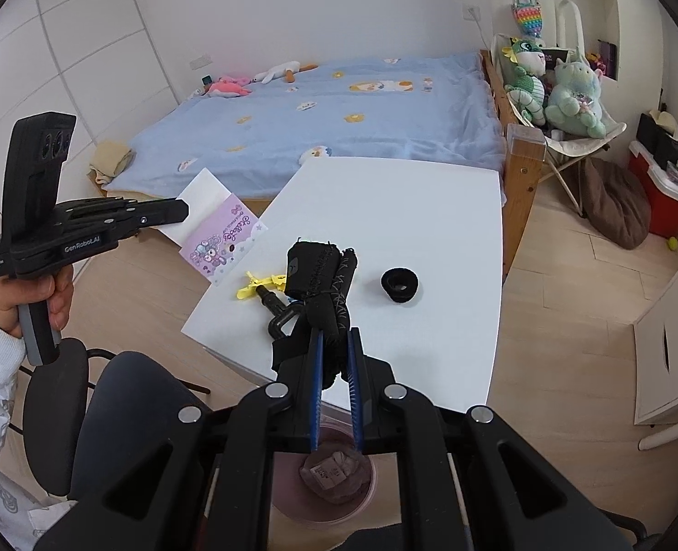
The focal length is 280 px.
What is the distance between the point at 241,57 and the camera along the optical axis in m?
1.400

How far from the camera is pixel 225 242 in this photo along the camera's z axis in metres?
0.204

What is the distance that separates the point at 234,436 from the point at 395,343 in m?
0.211

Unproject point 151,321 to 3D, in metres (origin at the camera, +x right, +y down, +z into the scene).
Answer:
(-0.796, 0.201, 0.998)

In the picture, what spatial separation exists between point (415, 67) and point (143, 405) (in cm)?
151.2

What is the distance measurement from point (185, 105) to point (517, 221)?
76.02 inches

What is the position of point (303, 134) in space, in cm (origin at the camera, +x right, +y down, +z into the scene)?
(-10.2, -41.4, 75.4)

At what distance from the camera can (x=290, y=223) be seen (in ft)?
1.291

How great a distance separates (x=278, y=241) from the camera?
374mm

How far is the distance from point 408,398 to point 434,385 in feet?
0.552

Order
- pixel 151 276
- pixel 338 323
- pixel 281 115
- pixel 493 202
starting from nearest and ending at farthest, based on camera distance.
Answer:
pixel 338 323 < pixel 493 202 < pixel 281 115 < pixel 151 276

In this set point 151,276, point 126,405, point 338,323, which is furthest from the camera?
point 151,276

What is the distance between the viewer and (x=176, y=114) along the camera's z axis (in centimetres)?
131.1

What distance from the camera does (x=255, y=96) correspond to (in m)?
1.281

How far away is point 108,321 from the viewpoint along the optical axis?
1060 millimetres

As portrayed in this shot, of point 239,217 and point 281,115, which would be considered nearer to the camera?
point 239,217

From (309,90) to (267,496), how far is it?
4.638ft

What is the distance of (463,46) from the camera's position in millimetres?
939

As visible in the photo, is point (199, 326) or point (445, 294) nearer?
point (445, 294)

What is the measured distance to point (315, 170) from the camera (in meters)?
0.472

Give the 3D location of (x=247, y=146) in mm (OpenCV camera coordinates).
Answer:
(-278, -392, 765)

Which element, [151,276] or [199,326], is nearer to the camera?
[199,326]
